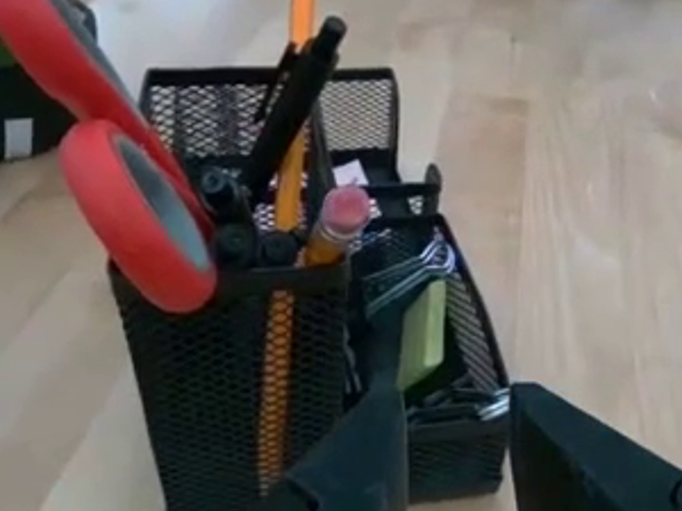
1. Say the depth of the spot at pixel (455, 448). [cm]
22
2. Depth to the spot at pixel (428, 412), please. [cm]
22
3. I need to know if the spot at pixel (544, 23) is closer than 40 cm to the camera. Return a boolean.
False
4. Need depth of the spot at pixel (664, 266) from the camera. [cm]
33
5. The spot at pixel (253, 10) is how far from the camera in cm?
56
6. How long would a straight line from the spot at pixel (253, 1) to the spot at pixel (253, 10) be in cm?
2
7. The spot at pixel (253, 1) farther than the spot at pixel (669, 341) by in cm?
28
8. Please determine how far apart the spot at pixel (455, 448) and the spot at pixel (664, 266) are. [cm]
17
